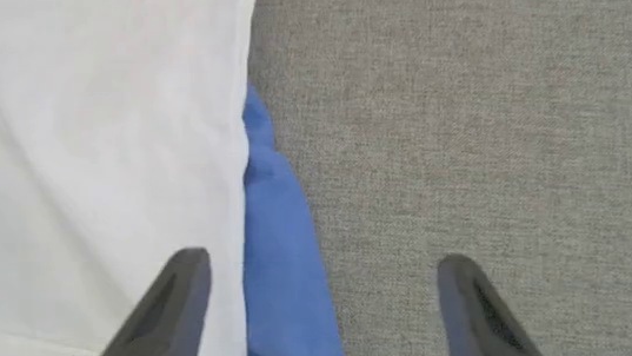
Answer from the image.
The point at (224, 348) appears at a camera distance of 14.6 centimeters.
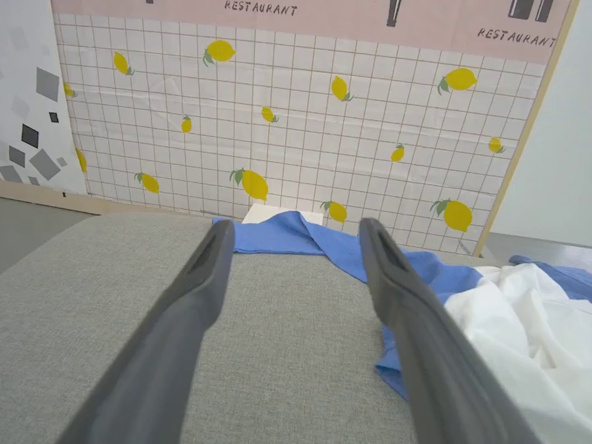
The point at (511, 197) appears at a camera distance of 107.2 centimeters.
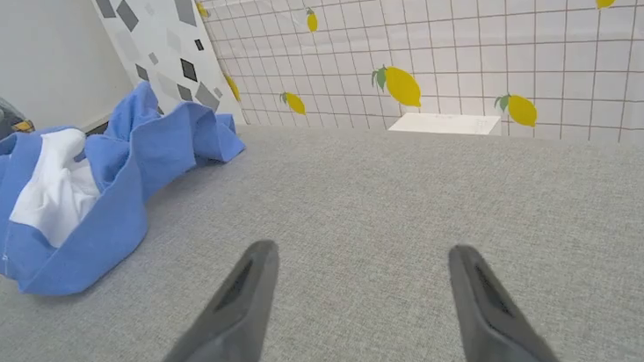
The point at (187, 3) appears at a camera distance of 123.0 centimeters.
